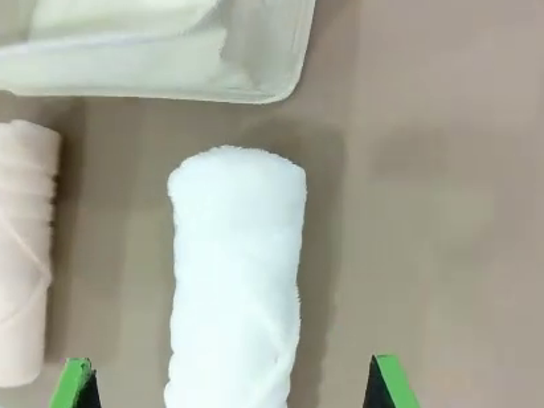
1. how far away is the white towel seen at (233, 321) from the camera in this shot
10.0 inches
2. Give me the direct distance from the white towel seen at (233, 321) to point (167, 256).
4.5 inches
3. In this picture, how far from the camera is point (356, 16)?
12.1 inches
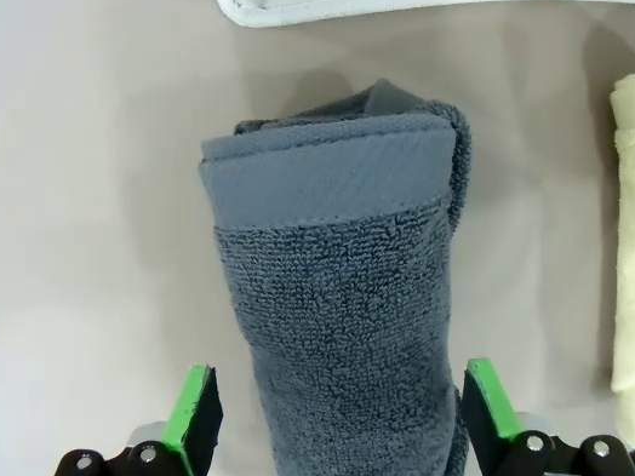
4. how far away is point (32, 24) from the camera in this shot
6.6 inches
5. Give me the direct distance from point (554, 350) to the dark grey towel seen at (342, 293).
6.6 inches
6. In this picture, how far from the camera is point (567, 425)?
9.3 inches
